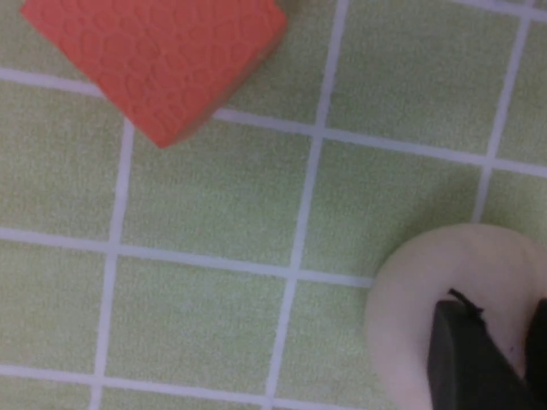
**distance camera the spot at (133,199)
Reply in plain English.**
The spot at (133,199) lies at roughly 13.9 cm from the camera.

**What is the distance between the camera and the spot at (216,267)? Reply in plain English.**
The distance from the camera to the spot at (216,267) is 14.3 cm.

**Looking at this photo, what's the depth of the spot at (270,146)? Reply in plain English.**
In this image, the depth of the spot at (270,146) is roughly 13.8 cm.

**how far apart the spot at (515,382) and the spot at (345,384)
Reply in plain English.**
The actual distance between the spot at (515,382) and the spot at (345,384) is close to 7.9 cm.

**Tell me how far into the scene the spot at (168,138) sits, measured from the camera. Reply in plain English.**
Seen from the camera, the spot at (168,138) lies at a depth of 10.1 cm.

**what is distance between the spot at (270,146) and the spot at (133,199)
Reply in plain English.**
The vector from the spot at (270,146) to the spot at (133,199) has a length of 3.9 cm.

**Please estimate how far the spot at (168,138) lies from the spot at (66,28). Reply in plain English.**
From the spot at (168,138) to the spot at (66,28) it is 2.6 cm.

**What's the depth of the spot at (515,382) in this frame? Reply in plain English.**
Measured from the camera, the spot at (515,382) is 7.8 cm away.

